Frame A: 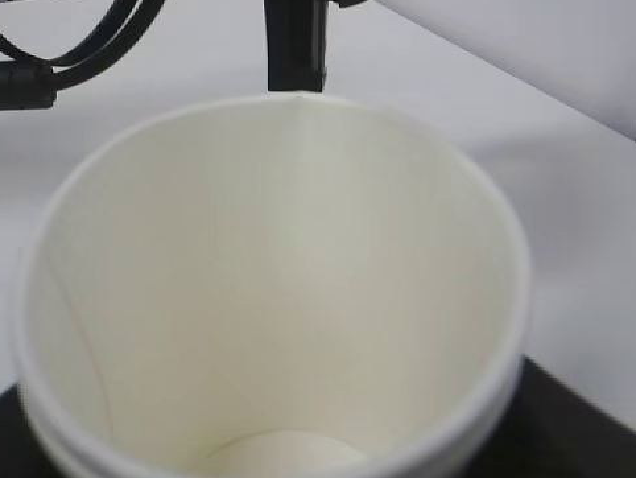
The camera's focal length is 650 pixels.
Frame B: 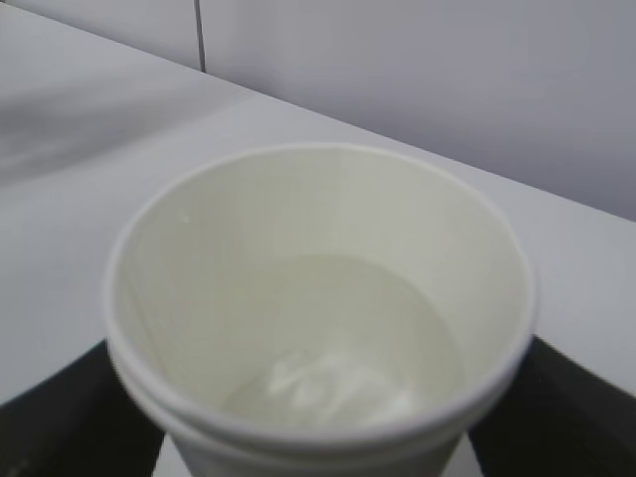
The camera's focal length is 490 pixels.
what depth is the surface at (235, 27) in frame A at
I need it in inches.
21.9 inches
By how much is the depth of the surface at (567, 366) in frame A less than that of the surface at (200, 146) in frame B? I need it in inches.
2.1 inches
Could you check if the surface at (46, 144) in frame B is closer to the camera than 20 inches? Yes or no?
yes
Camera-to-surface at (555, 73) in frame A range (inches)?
17.1 inches
